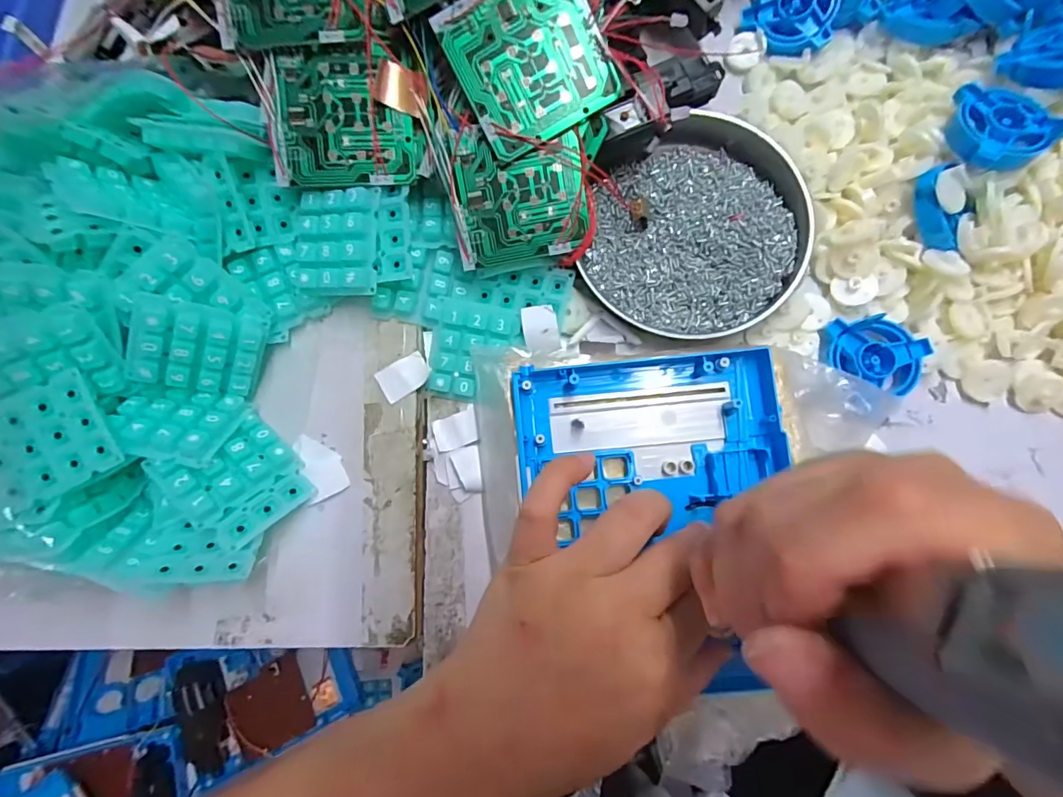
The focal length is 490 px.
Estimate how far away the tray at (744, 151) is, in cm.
29.3
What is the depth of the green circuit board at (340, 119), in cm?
26.0
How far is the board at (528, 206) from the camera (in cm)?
26.7
